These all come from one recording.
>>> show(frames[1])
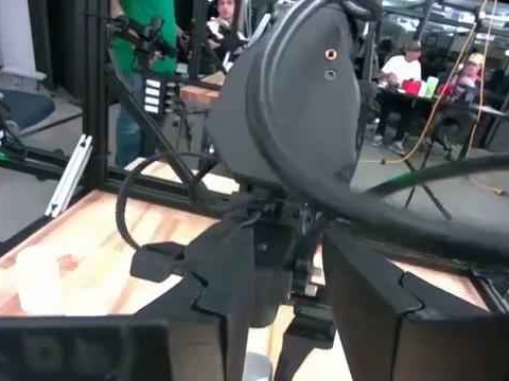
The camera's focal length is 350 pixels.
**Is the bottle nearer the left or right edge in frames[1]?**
Left

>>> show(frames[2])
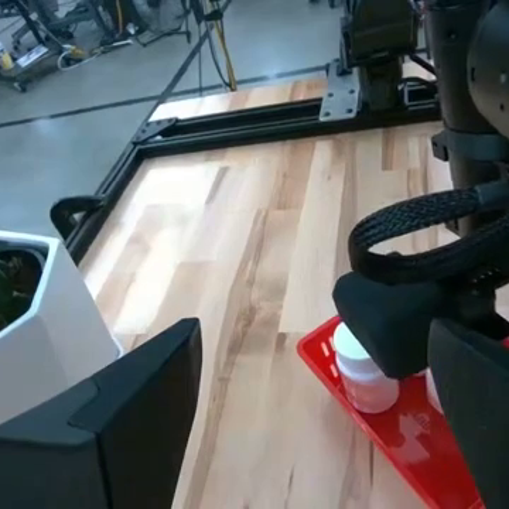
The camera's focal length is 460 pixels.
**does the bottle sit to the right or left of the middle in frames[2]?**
Right

